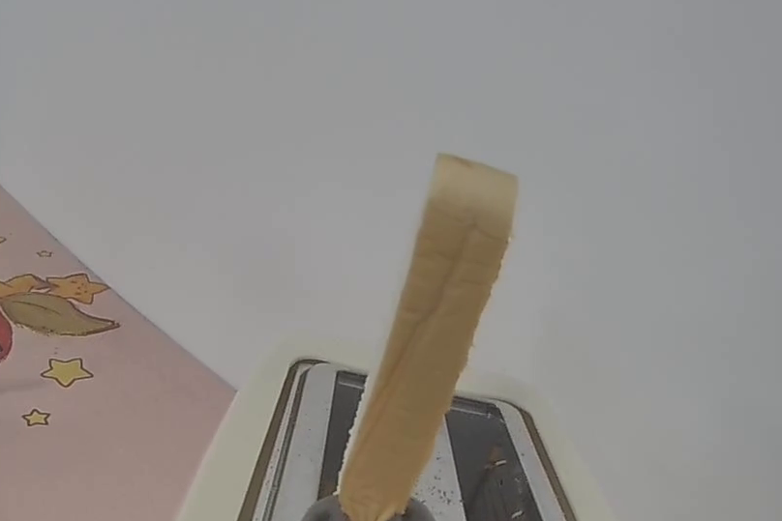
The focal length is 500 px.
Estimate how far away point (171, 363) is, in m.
0.433
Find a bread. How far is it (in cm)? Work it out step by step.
Pixel: (434, 335)
Endpoints: (387, 342), (464, 365)
Size in the image = √((464 - 387)² + (365 - 342)²) = 80 px
True size ≈ 1.1 cm
Depth = focal length · true size / size in the image = 500 · 1.1 / 80 = 6.9 cm
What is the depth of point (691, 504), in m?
0.228
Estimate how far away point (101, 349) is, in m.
0.417
